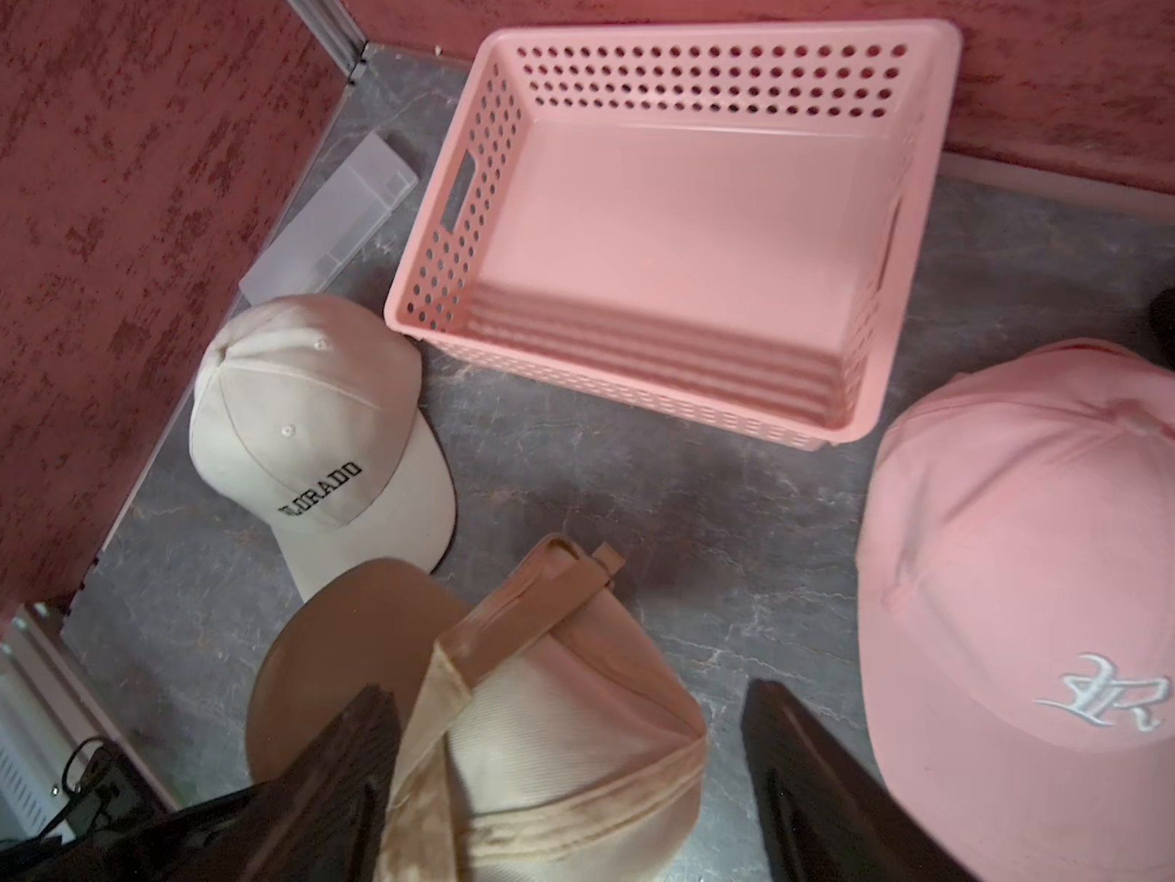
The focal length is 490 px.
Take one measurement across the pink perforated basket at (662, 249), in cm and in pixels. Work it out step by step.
Physical span ≈ 34.2 cm
Edges: (450, 129), (919, 246)
Span in pixels = √((919 - 450)² + (246 - 129)²) = 483 px
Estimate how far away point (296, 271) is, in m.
0.510
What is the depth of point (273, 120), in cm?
59.5
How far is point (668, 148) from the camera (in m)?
0.426
